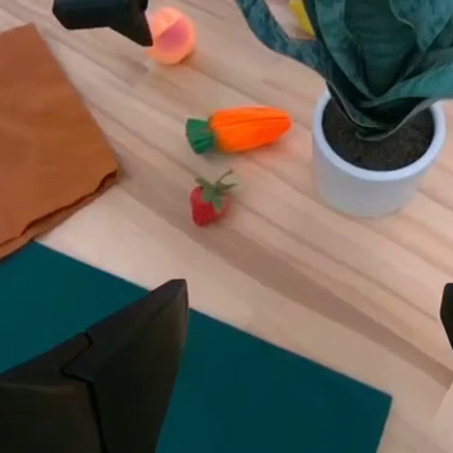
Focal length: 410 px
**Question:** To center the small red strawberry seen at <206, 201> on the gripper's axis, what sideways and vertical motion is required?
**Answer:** It's 6.5 centimeters left and 4.2 centimeters down.

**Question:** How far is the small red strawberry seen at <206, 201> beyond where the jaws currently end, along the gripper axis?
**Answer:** It's 22.8 centimeters.

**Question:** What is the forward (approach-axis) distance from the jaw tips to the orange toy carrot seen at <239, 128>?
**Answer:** About 26.7 centimeters, forward only.

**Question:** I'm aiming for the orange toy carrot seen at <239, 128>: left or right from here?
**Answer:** Left!

